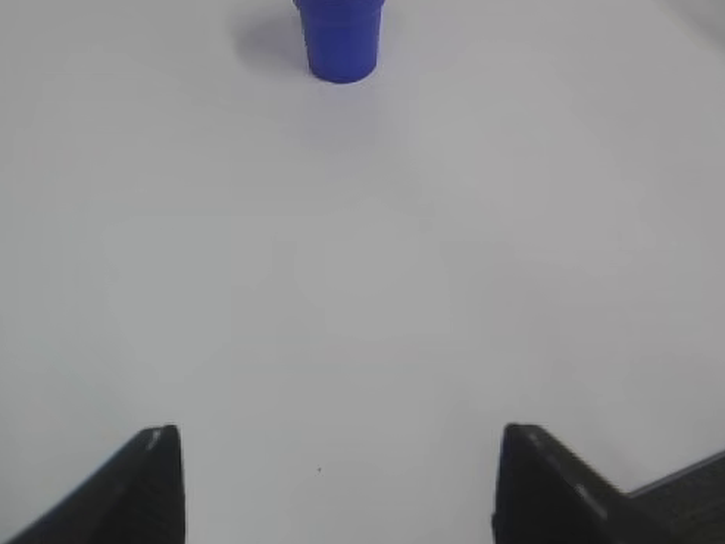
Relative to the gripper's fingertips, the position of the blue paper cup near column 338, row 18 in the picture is higher.
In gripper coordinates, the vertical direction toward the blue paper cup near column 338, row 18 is up.
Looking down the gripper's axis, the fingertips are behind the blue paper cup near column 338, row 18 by 15.5 in.
